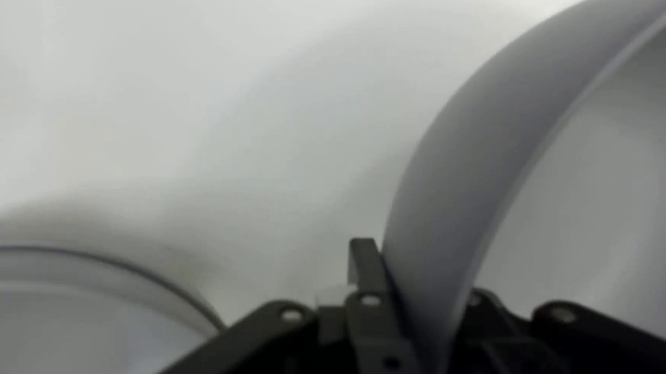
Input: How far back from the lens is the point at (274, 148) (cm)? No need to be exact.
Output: 25 cm, roughly.
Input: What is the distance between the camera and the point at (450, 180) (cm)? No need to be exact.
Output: Around 13 cm.
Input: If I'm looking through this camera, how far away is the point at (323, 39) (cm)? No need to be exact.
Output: I'd estimate 24 cm.
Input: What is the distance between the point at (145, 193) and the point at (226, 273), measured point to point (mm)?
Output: roughly 54 mm
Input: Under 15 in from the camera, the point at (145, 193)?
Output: Yes.
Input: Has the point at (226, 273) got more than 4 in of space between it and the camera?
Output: Yes.
